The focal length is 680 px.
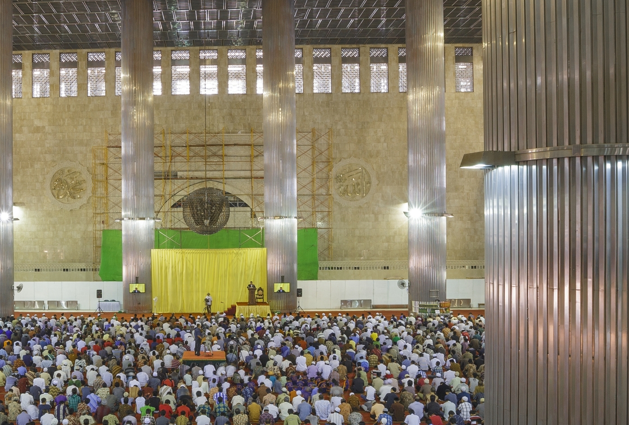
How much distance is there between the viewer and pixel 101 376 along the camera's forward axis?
1417cm

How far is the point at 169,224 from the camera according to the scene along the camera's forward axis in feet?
119

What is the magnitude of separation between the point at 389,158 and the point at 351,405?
25504mm

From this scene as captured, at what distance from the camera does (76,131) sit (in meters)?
35.3

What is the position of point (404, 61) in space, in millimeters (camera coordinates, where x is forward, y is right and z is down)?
(38847, 4656, -8241)

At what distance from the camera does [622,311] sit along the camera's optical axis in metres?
6.23

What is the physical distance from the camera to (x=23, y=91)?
3518 cm

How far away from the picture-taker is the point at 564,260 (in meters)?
6.35

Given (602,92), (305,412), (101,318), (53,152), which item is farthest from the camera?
(53,152)

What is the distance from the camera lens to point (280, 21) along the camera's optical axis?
28375mm

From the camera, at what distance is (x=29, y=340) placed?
18.5 metres

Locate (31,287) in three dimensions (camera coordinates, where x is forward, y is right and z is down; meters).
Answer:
(28.95, -12.74, 3.38)

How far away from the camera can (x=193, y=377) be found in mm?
14851

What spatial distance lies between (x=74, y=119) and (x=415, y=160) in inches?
732

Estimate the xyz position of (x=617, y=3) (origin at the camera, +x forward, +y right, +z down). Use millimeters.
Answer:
(6377, 2517, -1773)

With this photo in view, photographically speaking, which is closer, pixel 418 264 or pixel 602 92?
pixel 602 92

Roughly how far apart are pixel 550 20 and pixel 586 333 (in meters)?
2.76

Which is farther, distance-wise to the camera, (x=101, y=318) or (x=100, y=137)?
(x=100, y=137)

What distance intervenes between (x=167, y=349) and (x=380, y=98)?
23.7 m

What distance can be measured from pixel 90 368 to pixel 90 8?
815 inches

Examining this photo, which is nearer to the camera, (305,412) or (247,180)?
(305,412)

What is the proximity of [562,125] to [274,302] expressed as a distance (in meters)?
22.2

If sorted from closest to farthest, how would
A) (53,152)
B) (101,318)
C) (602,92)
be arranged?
(602,92) → (101,318) → (53,152)
